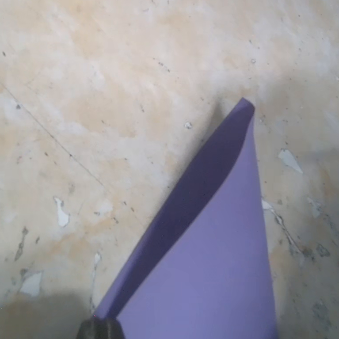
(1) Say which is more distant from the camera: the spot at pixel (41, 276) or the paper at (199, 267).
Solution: The paper at (199, 267).
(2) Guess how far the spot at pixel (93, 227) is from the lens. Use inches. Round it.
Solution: 4 in.
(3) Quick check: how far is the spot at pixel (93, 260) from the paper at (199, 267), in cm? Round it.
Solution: 4 cm.
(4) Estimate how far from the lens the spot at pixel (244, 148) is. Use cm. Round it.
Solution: 16 cm.
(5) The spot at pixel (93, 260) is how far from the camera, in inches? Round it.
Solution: 4 in.
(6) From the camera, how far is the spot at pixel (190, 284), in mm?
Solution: 113 mm.
